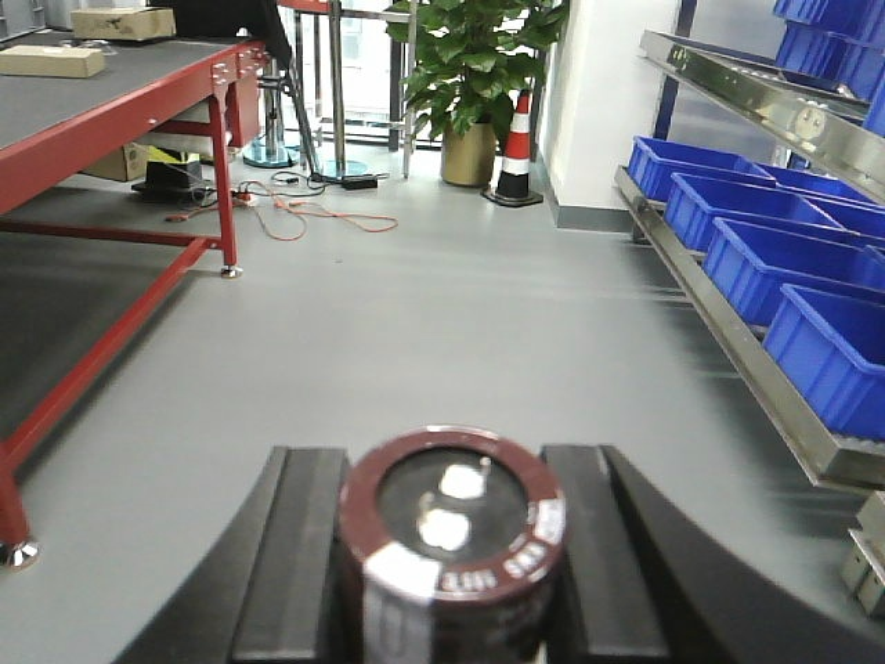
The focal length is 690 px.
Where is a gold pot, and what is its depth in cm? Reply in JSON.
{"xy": [472, 155], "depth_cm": 335.5}
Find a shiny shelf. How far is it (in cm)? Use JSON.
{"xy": [746, 90], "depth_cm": 178.9}
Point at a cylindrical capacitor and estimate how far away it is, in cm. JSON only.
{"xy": [450, 533], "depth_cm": 9.0}
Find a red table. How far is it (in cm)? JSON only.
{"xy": [125, 133], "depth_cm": 165.2}
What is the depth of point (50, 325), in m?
2.116
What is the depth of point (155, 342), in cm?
208.1
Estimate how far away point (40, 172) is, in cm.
136.3
